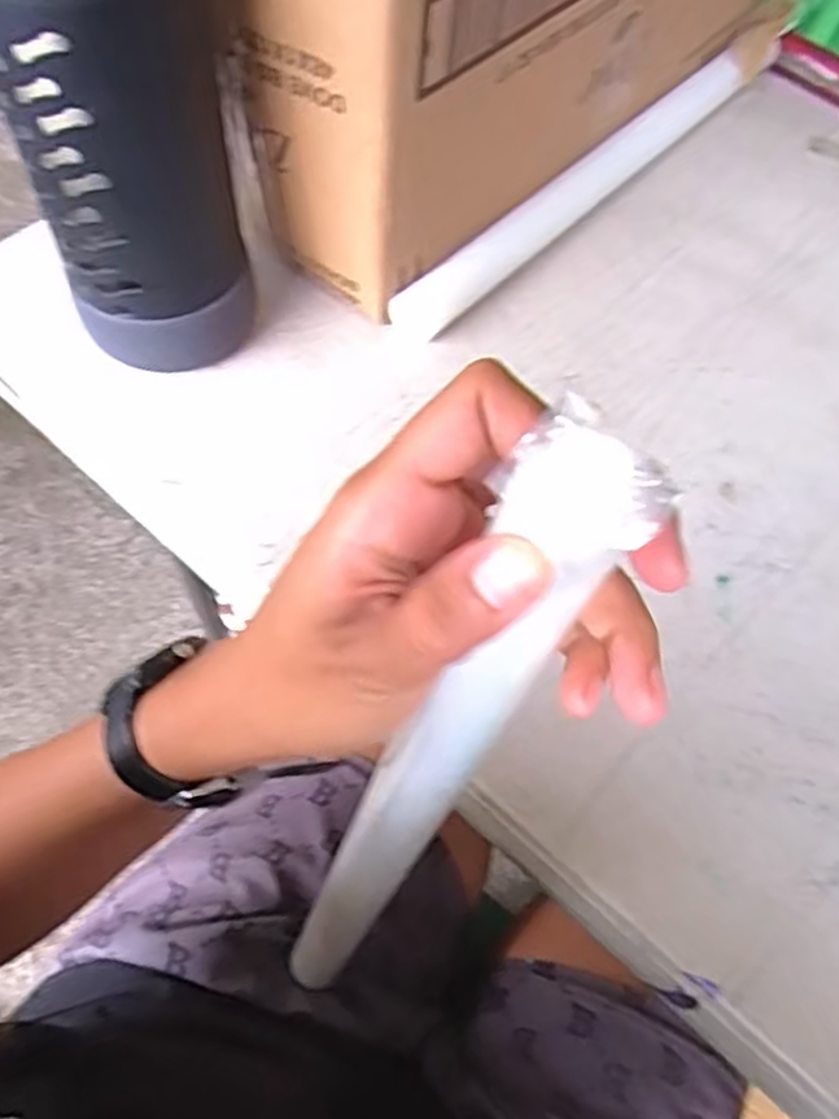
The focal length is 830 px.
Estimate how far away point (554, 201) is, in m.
0.543
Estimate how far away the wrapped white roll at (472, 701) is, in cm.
29.7
